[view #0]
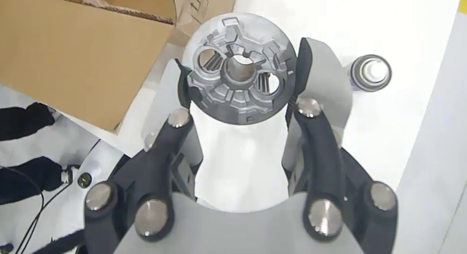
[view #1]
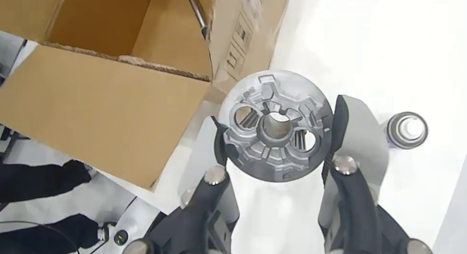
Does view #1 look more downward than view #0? no
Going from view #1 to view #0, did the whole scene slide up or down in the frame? up
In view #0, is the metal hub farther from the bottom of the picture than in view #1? yes
